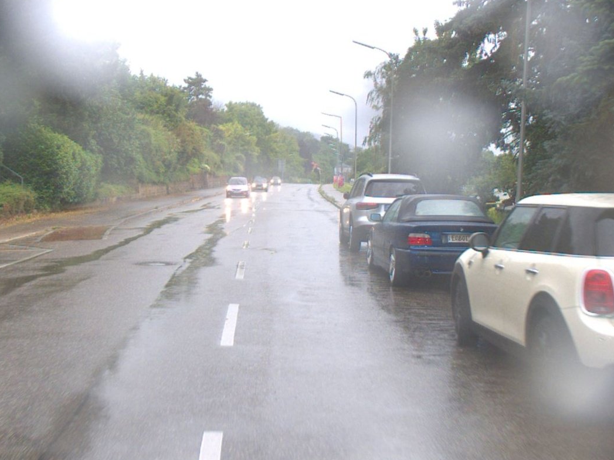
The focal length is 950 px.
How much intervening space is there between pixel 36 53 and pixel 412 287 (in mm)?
25397

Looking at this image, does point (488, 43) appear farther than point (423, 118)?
No

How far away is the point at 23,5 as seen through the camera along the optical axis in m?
32.8

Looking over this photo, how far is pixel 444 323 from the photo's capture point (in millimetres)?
13446

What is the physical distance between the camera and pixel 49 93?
3801 centimetres

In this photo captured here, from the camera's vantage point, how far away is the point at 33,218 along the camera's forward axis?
3283cm

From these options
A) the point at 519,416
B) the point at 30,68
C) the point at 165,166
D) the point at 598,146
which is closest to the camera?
the point at 519,416

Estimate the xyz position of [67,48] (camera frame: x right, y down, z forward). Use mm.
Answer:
(-9987, -7226, 38807)

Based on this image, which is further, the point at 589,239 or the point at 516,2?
the point at 516,2

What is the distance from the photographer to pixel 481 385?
7133mm

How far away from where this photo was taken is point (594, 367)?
20.7 ft

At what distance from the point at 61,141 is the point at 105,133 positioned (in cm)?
698

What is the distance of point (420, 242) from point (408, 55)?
5951cm

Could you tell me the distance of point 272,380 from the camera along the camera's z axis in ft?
24.1

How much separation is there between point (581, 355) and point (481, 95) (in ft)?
81.5

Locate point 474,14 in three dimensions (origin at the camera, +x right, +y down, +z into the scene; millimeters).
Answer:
(5591, -6871, 31699)

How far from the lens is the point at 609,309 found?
20.7 ft

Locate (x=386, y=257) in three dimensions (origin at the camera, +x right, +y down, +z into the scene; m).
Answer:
(1.30, 0.43, 15.70)

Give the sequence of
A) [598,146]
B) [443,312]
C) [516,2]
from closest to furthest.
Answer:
[443,312] → [598,146] → [516,2]

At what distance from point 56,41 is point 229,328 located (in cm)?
2838

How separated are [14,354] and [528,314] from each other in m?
4.35

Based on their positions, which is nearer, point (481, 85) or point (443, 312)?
point (443, 312)

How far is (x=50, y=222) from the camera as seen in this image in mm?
31426
